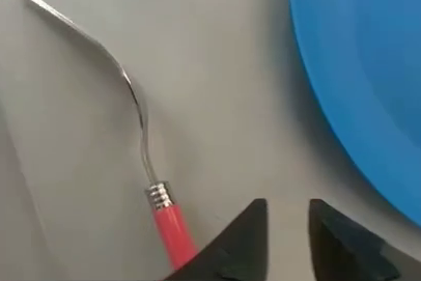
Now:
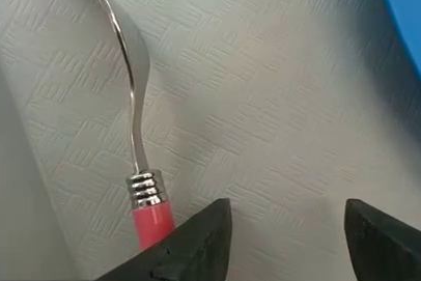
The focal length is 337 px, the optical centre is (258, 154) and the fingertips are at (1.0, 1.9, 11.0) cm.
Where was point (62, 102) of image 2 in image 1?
[81, 135]
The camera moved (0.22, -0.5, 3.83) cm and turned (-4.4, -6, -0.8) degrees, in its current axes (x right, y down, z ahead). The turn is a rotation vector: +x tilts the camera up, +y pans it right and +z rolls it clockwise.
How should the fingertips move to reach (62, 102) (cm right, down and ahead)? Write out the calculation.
Match in image 1: (81, 135)
Lens distortion: small
Without the rotation = (81, 135) rotated by (4.4, 6, 0.8) degrees = (123, 108)
Shift in x = 123 − 62 = 61 px
Pixels from centre = 123 − 258 = -135 px
Depth = (focal length × move right − pixels from centre × move ahead) / shift = (337 × 0.22 − (-135) × 3.83) / 61 = (74.14 − (-517.05)) / 61 = 591.19 / 61 = 9.7 cm
Right of the camera = (x − centre x) × depth / focal length = (62 − 258) × 9.7 / 337 = -5.6 cm
Down from the camera = (y − centre y) × depth / focal length = (102 − 154) × 9.7 / 337 = -1.5 cm
From the fingertips = (right, down, depth) − fingertips = (-5.6, -1.5, 9.7) − (1.0, 1.9, 11.0) = (-6.6, -3.4, -1.3) cm
If I closed now, would that point be between the fingertips? no
